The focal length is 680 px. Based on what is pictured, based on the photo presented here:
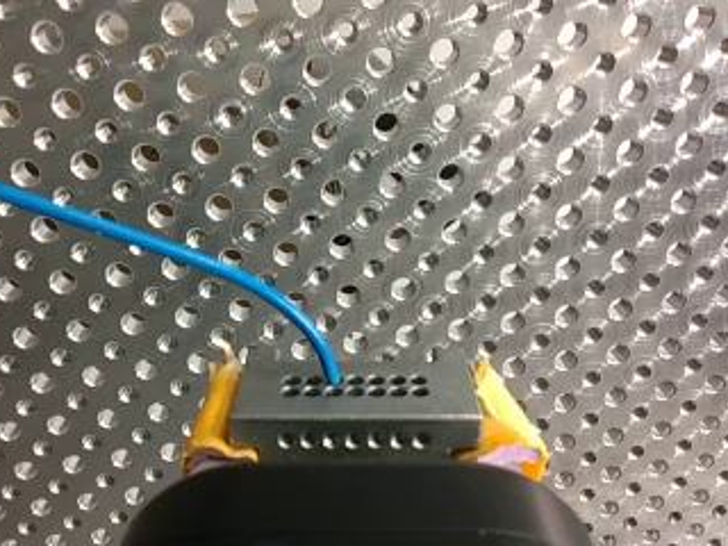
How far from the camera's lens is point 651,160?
9.37 inches

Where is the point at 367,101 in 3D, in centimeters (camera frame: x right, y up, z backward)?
(0.1, 5.6, -22.3)

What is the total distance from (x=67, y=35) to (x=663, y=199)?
203 mm

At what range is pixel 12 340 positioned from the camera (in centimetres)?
25.0

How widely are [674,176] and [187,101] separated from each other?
16.6 centimetres

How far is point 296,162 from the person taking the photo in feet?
0.761

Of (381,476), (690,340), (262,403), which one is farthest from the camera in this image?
(690,340)

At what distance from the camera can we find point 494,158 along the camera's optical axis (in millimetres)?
234

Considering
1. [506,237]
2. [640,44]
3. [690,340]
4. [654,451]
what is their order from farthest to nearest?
[654,451] > [690,340] > [506,237] > [640,44]

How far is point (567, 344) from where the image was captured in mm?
267

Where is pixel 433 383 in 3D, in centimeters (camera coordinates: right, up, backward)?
(1.2, -1.9, -11.8)

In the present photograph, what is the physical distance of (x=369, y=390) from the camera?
0.383ft

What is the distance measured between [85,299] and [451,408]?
17.8 cm

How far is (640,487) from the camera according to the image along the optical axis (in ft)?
0.988

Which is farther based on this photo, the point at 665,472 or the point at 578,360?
the point at 665,472

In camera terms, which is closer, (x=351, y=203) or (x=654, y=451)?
(x=351, y=203)

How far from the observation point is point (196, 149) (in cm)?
22.7

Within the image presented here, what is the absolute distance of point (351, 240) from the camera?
0.799 ft

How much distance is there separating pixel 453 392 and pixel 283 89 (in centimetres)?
13.7

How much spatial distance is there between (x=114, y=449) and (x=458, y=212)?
0.545ft

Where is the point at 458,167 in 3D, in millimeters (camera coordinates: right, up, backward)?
(32, 36, -235)

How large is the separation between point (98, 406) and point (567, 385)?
7.30 inches
